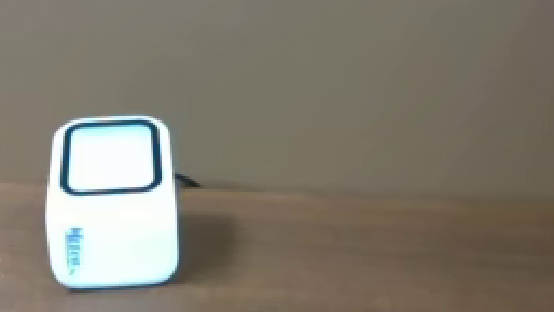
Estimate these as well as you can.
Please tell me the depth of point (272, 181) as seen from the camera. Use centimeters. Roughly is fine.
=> 64 centimeters
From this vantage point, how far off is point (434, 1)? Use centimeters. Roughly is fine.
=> 58 centimeters
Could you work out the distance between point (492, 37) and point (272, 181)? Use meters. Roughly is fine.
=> 0.22 meters
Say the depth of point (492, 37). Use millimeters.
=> 584 millimeters
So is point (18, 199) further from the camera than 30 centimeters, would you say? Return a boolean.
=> true
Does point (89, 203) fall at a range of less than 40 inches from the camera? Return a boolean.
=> true
